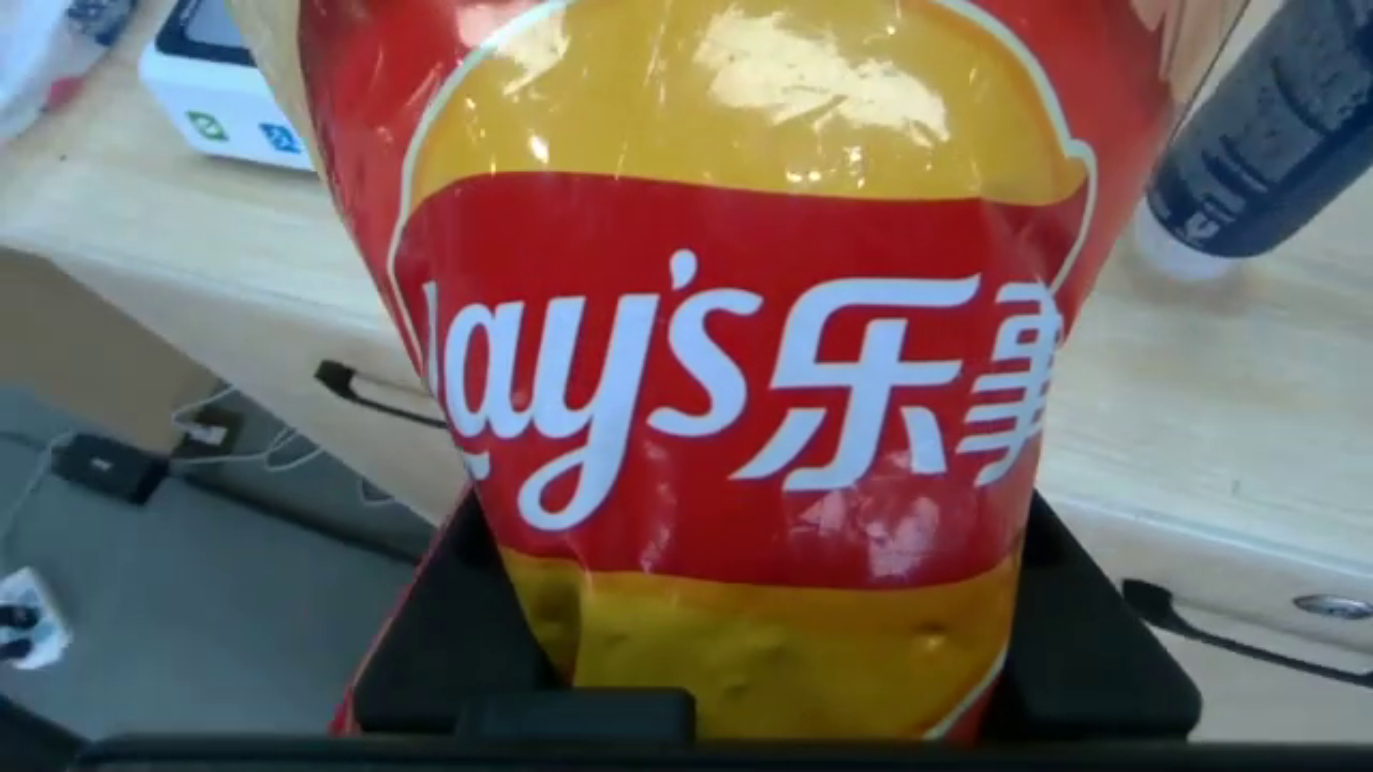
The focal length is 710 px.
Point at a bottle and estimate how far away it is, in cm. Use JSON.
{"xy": [1271, 151], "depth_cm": 25.4}
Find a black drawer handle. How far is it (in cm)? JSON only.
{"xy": [1150, 597], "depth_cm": 34.3}
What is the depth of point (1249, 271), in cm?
32.2
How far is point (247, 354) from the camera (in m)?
0.486
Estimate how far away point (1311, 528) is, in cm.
28.2
